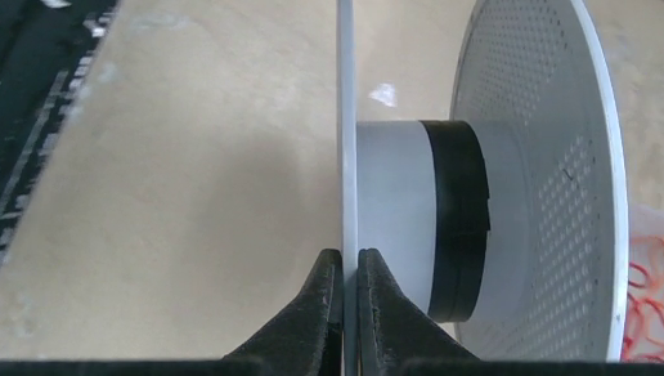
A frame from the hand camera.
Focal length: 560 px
[request] Please determine how far apart pixel (194, 22) and pixel (442, 88) are. Measure in centimeters.
[reply] 17.6 centimeters
[request] What depth would a depth sensor at the camera report for pixel (442, 88)? Measure in centimeters.
[reply] 40.6 centimeters
[request] From the viewpoint of this shot, is pixel (229, 218) under 90 centimeters away? Answer yes or no.
[reply] Yes
[request] Distance from camera: which is greater, pixel (247, 214) or pixel (515, 66)?
[reply] Pixel (247, 214)
[request] Is the separation between pixel (578, 347) and the camera under 6 centimeters? Answer yes or no.
[reply] No
